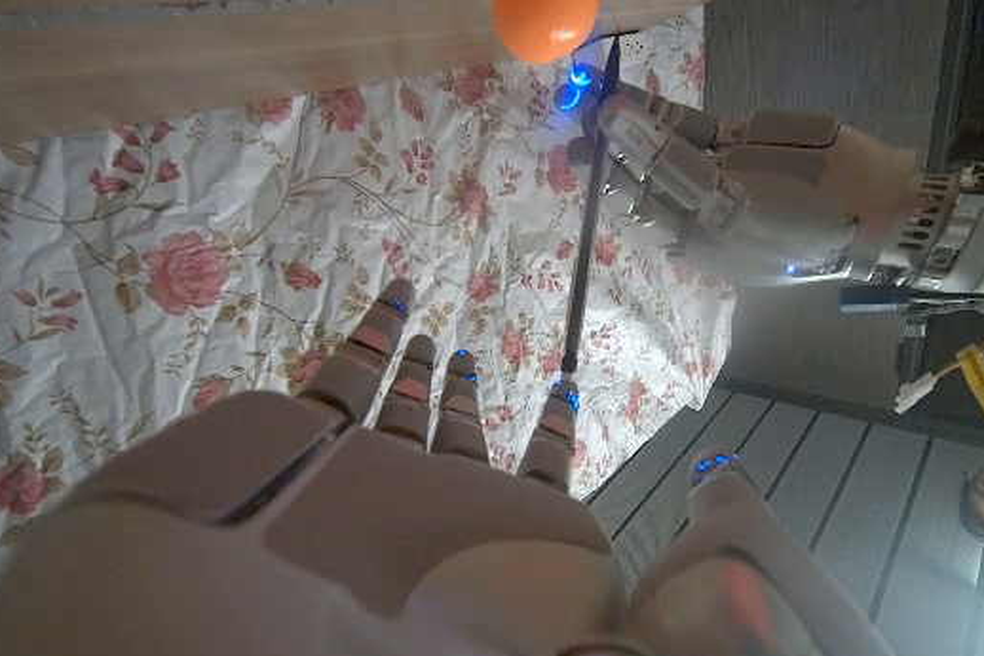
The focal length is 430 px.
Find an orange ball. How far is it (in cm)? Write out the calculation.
Position in the image: (544, 27)
Endpoints: (498, 32), (589, 32)
Apparent size = 589 - 498 = 91 px
Real size ≈ 6.5 cm
Distance = focal length · real size / apparent size = 430 · 6.5 / 91 = 30.7 cm
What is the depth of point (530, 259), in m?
0.747
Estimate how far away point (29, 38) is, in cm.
23.6
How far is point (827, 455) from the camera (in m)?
1.831
